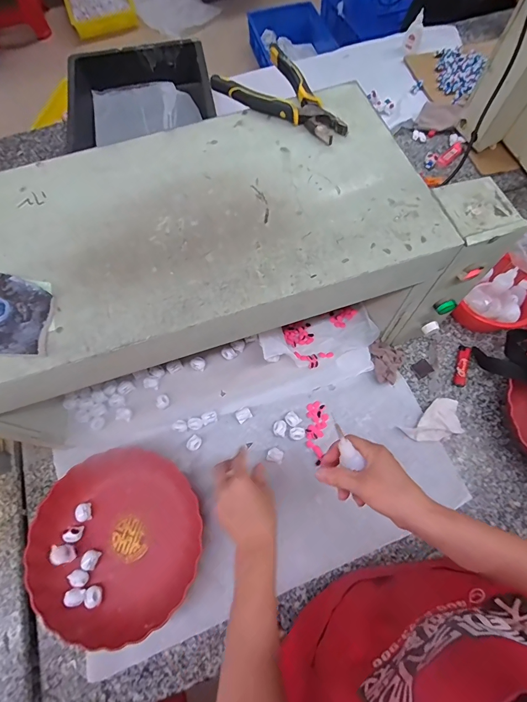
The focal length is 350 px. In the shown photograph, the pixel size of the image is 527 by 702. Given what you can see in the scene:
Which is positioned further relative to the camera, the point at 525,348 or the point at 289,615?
the point at 525,348

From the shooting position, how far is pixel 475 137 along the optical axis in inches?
31.77

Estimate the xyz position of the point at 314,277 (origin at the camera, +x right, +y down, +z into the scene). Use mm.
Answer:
(54, -77, 371)

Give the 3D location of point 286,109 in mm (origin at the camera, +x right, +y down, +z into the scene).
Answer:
(30, -308, 451)

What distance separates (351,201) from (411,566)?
43.8 cm

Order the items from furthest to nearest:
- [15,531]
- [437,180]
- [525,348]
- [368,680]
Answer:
[437,180] → [525,348] → [15,531] → [368,680]

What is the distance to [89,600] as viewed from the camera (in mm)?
500

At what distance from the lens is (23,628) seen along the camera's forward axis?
504mm

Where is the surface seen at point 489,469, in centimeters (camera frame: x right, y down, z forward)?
(36.1, 19.1, 56.6)

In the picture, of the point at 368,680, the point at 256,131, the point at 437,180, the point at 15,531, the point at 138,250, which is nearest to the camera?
the point at 368,680

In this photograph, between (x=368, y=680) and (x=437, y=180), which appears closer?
(x=368, y=680)

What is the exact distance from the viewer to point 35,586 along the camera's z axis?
1.606 feet

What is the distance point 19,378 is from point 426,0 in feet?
5.846

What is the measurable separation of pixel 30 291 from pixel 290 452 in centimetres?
42.6

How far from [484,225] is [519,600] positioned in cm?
35.8

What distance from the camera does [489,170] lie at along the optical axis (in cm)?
82.2

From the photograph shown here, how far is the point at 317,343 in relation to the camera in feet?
2.088

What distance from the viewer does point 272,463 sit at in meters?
0.575

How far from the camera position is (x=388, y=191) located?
40.9 cm

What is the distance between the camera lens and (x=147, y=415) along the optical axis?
0.597 metres

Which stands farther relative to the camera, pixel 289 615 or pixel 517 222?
pixel 289 615

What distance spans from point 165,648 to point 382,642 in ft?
1.116

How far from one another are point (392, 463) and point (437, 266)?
0.771ft
